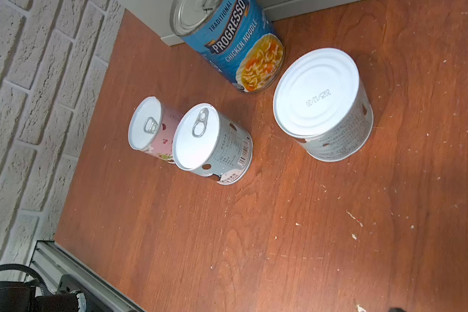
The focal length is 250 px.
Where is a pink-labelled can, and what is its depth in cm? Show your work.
Position in the image: (154, 122)
Opposite edges: (147, 153), (166, 104)
Size in the image = √((166 − 147)² + (153 − 104)²) = 53 px
Real size ≈ 6.9 cm
Depth = focal length × real size / size in the image = 250 × 6.9 / 53 = 32.5 cm
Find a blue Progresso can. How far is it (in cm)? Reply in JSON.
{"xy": [220, 21], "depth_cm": 23.6}
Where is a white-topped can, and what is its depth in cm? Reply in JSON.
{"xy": [323, 112], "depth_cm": 20.0}
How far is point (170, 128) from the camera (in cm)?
34.2
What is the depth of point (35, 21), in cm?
57.9
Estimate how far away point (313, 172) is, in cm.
25.9
